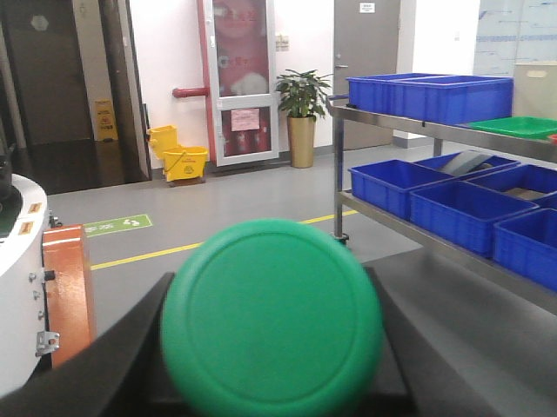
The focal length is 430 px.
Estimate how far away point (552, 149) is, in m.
1.313
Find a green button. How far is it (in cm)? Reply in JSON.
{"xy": [272, 318], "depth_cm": 7.9}
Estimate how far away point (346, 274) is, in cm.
8.4
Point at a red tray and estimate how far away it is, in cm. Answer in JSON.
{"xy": [553, 137], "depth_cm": 133.5}
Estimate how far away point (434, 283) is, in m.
2.229
